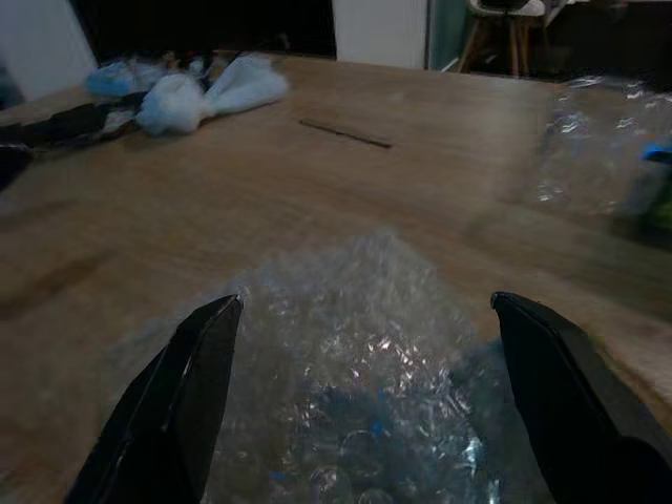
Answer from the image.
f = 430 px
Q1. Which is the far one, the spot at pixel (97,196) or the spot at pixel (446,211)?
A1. the spot at pixel (97,196)

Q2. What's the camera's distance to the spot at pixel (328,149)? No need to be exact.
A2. 31 centimeters

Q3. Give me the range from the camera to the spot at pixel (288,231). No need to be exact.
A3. 23 centimeters

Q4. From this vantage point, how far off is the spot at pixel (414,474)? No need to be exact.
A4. 10 centimeters

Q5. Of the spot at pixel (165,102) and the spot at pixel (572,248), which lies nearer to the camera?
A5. the spot at pixel (572,248)

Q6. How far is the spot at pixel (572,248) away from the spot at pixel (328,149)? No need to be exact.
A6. 17 centimeters

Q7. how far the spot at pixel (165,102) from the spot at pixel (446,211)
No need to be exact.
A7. 24 centimeters

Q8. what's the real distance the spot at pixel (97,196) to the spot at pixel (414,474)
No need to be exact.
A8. 27 centimeters

